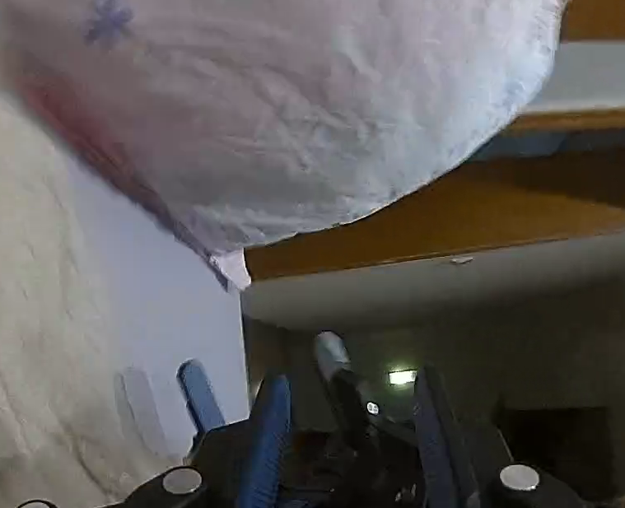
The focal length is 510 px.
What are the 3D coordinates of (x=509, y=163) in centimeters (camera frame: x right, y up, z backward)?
(68.3, 32.0, -166.6)

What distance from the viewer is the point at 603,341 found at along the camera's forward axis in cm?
312.9

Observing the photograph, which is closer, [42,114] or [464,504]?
[464,504]

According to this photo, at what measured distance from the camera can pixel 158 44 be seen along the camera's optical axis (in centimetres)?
18.5

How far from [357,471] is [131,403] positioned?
0.14m

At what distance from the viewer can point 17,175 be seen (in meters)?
0.18

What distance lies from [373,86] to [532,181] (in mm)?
1598

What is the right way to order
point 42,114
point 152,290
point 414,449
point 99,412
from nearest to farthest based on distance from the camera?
point 414,449 → point 42,114 → point 99,412 → point 152,290

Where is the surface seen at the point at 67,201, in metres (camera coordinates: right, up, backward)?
(-0.125, 0.027, -0.237)

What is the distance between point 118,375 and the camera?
26.9 centimetres

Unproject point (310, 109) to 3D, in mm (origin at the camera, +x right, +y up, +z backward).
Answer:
(-2, 73, -250)

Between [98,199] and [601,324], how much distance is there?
11.757 feet

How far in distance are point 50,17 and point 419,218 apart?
1545 millimetres

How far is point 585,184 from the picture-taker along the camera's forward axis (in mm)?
1638

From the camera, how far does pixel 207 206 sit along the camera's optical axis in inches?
13.63

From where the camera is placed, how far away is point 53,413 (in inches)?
7.54

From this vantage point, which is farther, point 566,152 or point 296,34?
point 566,152

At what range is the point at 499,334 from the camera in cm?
348.9

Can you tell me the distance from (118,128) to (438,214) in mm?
1489

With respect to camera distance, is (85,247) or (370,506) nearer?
(370,506)

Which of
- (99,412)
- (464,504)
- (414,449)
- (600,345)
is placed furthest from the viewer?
(600,345)

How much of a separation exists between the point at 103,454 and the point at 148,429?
2.42 inches

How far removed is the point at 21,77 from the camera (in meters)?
0.19
